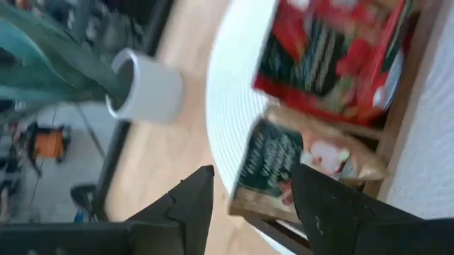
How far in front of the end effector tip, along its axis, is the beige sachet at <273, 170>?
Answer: Approx. 3.2 cm
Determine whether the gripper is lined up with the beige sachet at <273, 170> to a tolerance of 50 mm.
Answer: Yes
